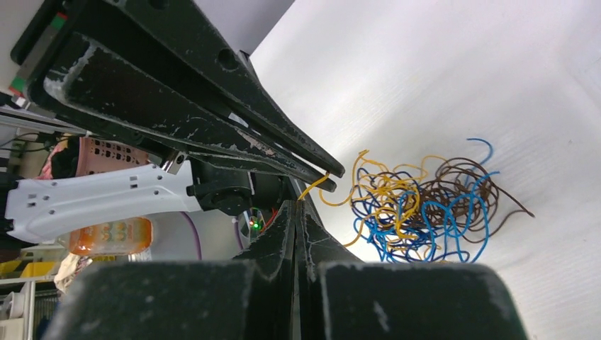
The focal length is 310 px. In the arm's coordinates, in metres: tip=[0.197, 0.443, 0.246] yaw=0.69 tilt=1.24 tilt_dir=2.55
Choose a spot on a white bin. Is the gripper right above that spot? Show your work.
White bin: pixel (399, 77)
Going straight down, the gripper lands at: (437, 227)
Offset right in the image ≈ -0.026 m
Offset up in the image ≈ 0.187 m
Image right, in the arm's axes = (cos(yaw), sin(yaw)) = (cos(0.69), sin(0.69)) = (0.771, 0.637)
Image up, in the arm's axes = (-sin(yaw), cos(yaw)) = (-0.637, 0.771)
Move = offset right · image right + offset up · image up = -0.026 · (0.771, 0.637) + 0.187 · (-0.637, 0.771) = (-0.139, 0.128) m
New position = tip + move = (0.197, 0.443) + (-0.139, 0.128) = (0.058, 0.571) m
Distance to move = √((-0.139)² + 0.128²) = 0.189 m
Lined up (within 0.02 m)? 0.189 ≥ 0.02, so no
